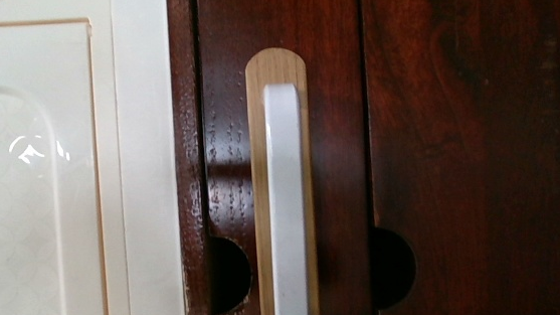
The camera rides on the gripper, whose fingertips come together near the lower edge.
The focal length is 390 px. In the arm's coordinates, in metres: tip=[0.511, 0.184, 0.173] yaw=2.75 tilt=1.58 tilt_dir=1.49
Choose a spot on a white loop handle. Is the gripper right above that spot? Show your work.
White loop handle: at (291, 242)
Where the gripper would land: (283, 309)
Gap right in the image ≈ -0.027 m (measured in the arm's xy plane; from this camera angle, the point appears right of the landing spot)
Gap up in the image ≈ -0.010 m (measured in the arm's xy plane; from this camera angle, the point appears above the landing spot)
Image right, in the arm's axes = (cos(yaw), sin(yaw)) = (cos(2.75), sin(2.75)) = (-0.924, 0.382)
Image up, in the arm's axes = (-sin(yaw), cos(yaw)) = (-0.382, -0.924)
Move = gap right × image right + gap up × image up = -0.027 × (-0.924, 0.382) + (-0.010) × (-0.382, -0.924) = (0.029, -0.001) m
Goal = tip + move = (0.511, 0.184) + (0.029, -0.001) = (0.540, 0.183) m
Length of the move = √(0.029² + (-0.001)²) = 0.029 m
Lined up (within 0.02 m)? 0.029 ≥ 0.02, so no
